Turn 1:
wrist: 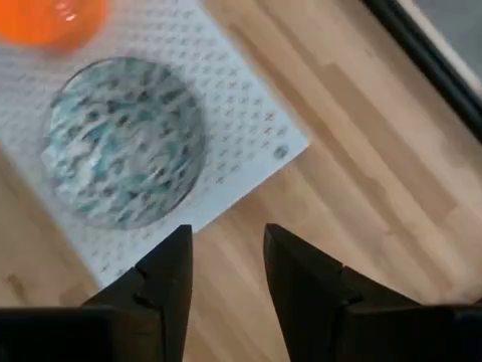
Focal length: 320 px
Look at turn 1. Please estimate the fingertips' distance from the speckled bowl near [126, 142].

19.4 cm

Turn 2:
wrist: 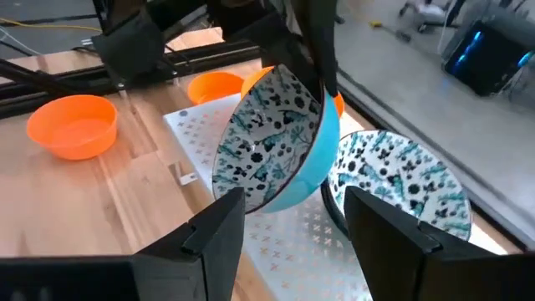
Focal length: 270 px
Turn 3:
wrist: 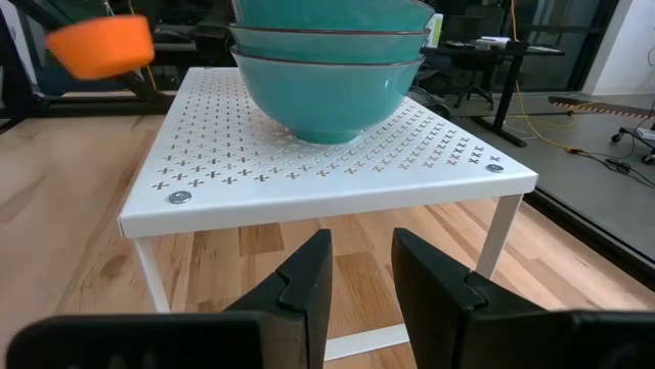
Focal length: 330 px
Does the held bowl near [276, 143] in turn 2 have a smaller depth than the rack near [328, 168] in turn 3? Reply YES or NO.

NO

